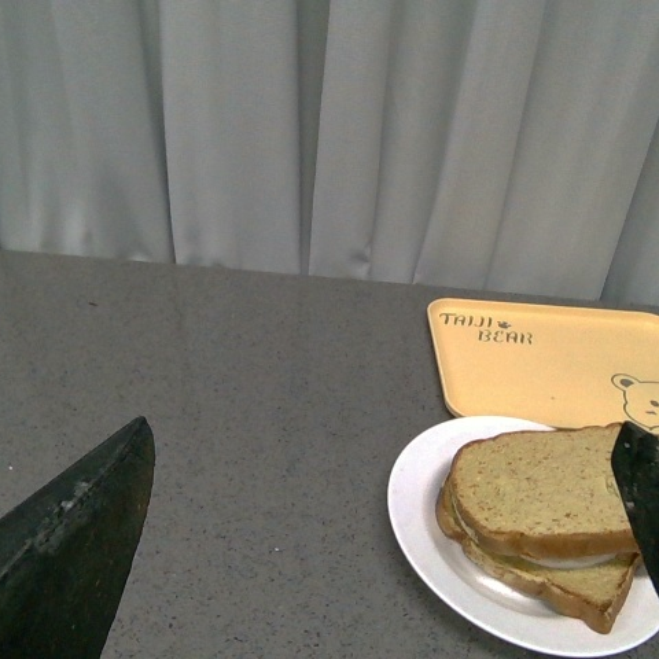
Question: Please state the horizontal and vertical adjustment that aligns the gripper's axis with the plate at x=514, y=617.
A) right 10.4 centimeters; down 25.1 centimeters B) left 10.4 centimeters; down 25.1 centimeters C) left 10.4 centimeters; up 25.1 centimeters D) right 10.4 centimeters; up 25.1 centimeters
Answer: A

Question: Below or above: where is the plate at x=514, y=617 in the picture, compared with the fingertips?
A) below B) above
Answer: A

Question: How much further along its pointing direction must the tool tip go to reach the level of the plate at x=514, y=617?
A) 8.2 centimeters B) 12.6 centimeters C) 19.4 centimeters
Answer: B

